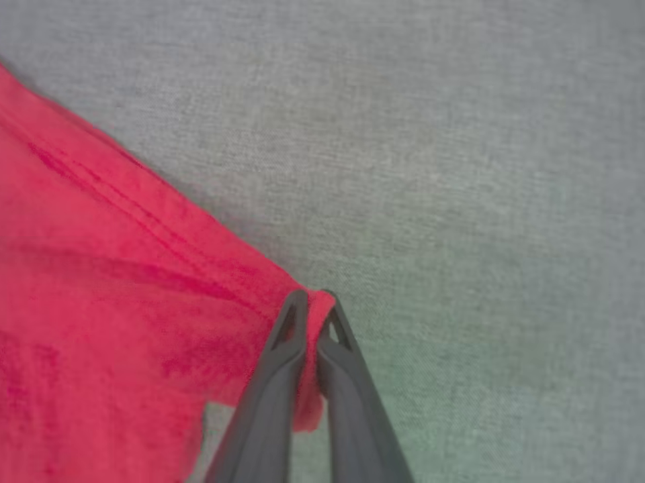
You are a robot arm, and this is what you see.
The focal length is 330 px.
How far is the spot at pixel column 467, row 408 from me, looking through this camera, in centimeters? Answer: Depth: 12.3 cm.
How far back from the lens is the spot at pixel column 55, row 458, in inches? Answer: Roughly 4.3 in from the viewpoint.
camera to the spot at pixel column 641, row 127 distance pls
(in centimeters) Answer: About 13.9 cm from the camera.
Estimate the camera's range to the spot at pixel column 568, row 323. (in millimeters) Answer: Its depth is about 128 mm.
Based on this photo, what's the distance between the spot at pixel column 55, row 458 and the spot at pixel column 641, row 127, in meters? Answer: Looks like 0.260 m.
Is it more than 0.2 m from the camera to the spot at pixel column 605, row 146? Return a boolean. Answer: False
